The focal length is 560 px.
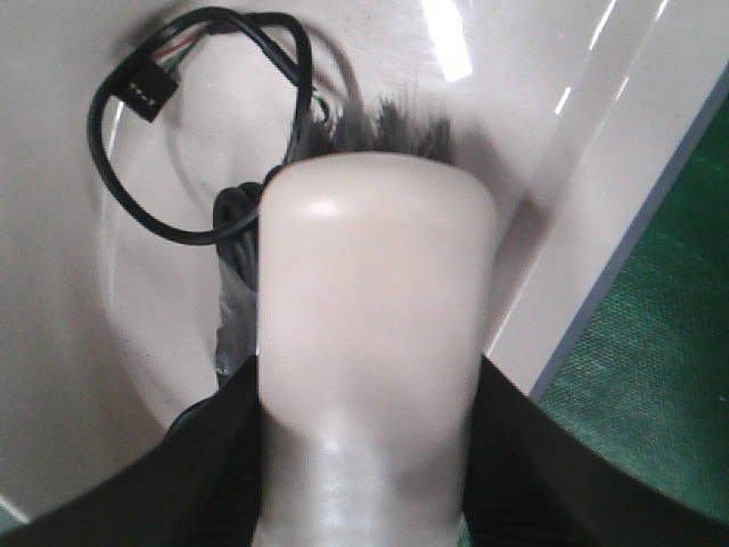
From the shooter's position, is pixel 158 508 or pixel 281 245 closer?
pixel 158 508

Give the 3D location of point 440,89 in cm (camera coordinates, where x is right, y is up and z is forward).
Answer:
(2.1, 4.6, 15.5)

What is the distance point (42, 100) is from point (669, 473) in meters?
0.21

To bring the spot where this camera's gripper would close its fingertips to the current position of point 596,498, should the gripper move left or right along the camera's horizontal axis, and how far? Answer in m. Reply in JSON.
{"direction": "right", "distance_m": 0.028}

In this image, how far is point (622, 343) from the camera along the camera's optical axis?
0.535ft

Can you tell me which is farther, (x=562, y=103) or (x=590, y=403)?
(x=590, y=403)

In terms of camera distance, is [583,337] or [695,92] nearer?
[695,92]

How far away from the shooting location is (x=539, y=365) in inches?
6.74

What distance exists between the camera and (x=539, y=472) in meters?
0.07

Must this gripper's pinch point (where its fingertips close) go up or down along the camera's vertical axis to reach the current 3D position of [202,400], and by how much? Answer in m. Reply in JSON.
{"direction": "down", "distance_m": 0.027}

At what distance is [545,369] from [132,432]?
0.507ft

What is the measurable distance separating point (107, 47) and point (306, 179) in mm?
99

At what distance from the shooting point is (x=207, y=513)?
66mm

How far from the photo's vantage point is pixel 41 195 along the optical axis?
184 mm

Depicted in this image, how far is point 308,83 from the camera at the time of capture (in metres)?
0.15

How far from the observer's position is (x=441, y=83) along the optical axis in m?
0.15

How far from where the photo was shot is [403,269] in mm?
97

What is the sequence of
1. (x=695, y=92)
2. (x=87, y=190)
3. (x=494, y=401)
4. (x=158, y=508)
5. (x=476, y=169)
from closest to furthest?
(x=158, y=508)
(x=494, y=401)
(x=695, y=92)
(x=476, y=169)
(x=87, y=190)

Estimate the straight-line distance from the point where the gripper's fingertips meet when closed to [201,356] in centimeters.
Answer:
11.6

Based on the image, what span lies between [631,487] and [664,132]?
0.10 meters

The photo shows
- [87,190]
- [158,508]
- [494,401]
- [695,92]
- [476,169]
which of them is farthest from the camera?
[87,190]

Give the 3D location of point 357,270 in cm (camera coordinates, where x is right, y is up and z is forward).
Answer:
(-0.1, -0.2, 9.6)

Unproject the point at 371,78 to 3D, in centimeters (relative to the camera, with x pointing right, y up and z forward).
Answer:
(0.2, 5.1, 16.0)

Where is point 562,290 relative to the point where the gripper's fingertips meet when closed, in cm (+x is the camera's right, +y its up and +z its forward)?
(5.6, 2.0, 4.0)

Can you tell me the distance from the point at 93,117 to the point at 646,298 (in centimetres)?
16.4

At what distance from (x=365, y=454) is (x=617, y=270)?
0.321ft

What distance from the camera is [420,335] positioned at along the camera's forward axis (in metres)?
0.10
